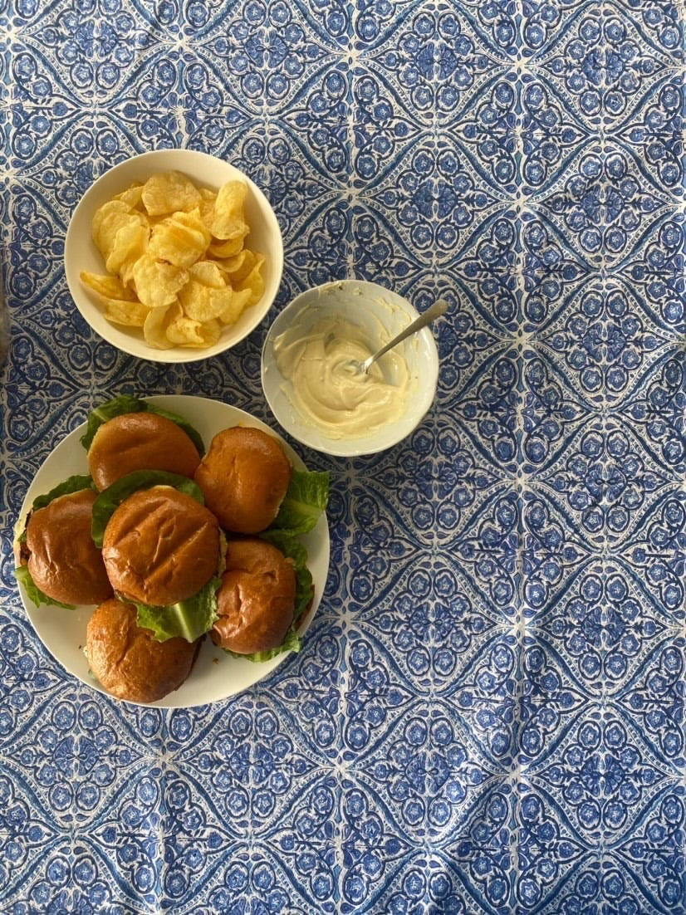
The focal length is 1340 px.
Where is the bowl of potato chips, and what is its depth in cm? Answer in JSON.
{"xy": [173, 256], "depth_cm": 111.3}
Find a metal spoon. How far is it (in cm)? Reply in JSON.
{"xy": [403, 335], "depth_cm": 113.2}
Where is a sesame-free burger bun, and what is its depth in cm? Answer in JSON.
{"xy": [254, 598], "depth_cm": 108.2}
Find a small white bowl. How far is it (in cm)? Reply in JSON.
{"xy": [95, 265], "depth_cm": 114.7}
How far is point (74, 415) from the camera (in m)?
1.206
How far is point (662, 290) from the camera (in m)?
1.239
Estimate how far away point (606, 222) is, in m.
1.241
